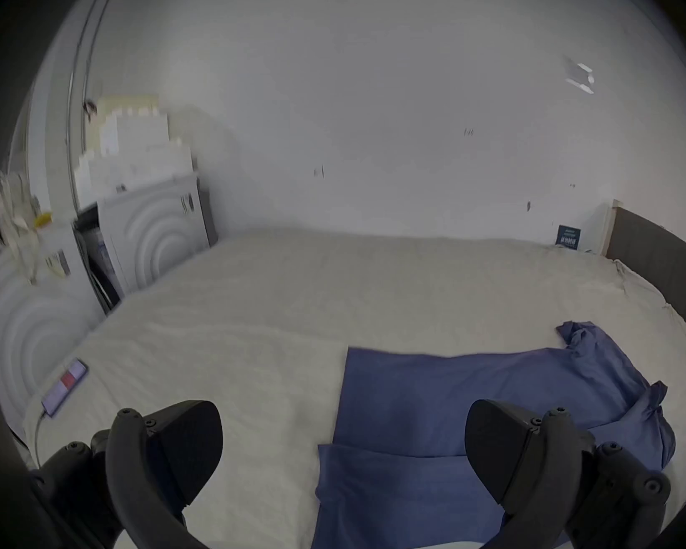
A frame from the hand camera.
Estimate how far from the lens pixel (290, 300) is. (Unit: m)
~0.53 metres.
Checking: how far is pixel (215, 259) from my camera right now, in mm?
~759 millimetres.
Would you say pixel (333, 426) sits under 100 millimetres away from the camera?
No.
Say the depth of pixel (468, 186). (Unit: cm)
~90 centimetres.
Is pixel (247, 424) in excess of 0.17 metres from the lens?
Yes.
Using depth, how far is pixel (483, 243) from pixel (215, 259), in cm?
~104 centimetres.
